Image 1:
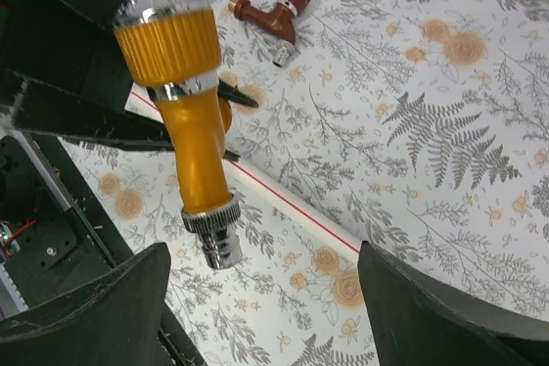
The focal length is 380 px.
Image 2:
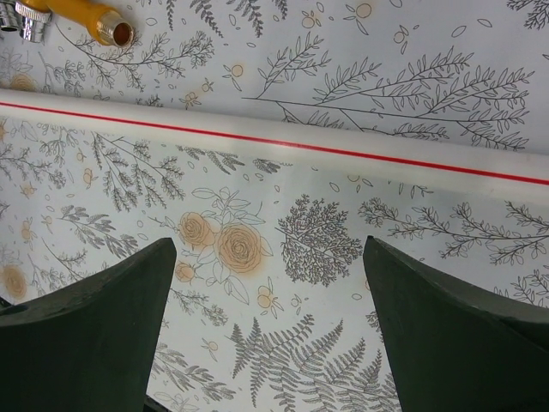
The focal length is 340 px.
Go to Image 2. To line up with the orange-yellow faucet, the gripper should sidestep left.
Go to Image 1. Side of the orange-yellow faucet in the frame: left.
